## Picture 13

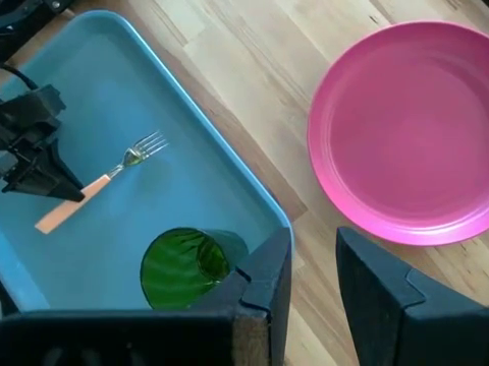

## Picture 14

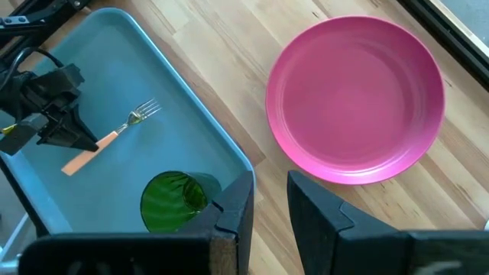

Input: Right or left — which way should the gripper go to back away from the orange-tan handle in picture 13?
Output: Right
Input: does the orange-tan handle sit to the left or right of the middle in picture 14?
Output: Left
